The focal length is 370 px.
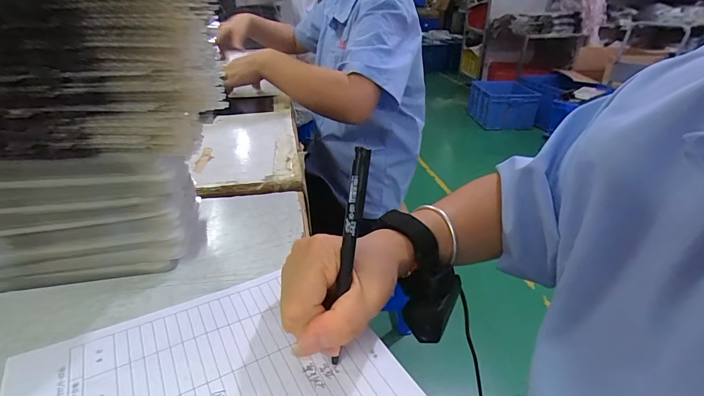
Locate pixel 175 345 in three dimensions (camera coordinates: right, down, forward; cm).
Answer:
(-11.6, 9.7, 24.2)

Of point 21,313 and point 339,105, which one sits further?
point 339,105

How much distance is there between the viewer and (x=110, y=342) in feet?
0.786

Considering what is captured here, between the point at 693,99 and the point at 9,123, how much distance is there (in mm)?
391

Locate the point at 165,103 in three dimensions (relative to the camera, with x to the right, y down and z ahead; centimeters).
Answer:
(-12.8, -6.4, 25.2)

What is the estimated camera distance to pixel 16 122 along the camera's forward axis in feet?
0.760

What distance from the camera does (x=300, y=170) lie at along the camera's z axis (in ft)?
1.529

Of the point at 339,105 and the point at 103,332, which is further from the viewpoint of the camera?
the point at 339,105

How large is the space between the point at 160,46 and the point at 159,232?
15.0cm

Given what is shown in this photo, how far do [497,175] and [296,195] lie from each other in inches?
8.58

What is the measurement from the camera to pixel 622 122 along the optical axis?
8.40 inches

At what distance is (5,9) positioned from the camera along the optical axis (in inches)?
7.64

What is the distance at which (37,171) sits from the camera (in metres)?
0.262

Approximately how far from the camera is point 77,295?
29.1 cm

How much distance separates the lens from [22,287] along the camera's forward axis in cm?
29.3

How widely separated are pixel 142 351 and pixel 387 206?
2.595 feet

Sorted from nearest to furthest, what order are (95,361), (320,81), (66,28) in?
(66,28), (95,361), (320,81)

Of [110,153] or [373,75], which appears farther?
[373,75]

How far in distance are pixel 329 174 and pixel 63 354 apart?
762mm

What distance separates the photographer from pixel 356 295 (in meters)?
0.220

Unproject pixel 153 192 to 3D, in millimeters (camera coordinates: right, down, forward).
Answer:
(-155, -4, 288)

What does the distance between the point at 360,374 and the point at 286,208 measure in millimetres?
213

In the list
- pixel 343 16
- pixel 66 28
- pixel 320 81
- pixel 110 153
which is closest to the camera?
pixel 66 28
